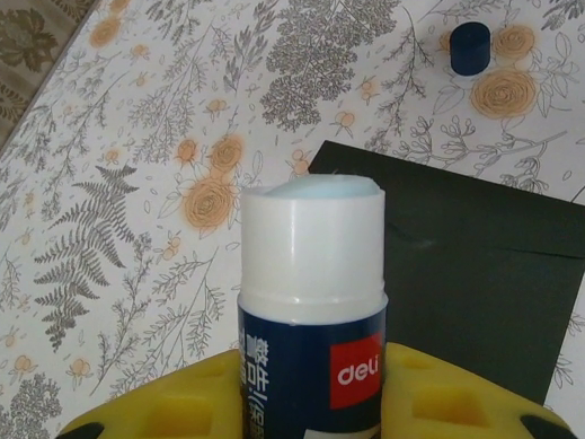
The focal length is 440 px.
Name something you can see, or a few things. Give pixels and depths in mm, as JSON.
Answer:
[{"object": "uncapped glue stick", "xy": [310, 277], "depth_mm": 63}]

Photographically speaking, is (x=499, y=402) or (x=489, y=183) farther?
(x=489, y=183)

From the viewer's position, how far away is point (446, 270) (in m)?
0.252

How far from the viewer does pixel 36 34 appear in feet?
1.615

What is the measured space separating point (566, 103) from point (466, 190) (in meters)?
0.082

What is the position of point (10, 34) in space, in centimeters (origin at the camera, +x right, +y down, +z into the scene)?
(-30.4, -19.9, 47.1)

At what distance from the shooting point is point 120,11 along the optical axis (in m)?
0.472

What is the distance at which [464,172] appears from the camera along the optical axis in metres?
0.270

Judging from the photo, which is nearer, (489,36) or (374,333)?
(374,333)

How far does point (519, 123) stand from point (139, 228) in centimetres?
28.5

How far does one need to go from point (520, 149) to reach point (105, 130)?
0.350 m

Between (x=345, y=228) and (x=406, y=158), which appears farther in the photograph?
(x=406, y=158)

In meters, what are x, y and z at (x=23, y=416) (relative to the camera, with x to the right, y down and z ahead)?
(-0.200, 0.146, 0.331)

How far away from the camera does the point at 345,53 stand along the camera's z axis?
1.108 feet

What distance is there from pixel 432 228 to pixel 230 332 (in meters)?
0.146

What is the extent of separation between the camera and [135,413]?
69mm

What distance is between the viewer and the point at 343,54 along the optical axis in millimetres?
338

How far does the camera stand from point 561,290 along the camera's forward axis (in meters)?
0.227
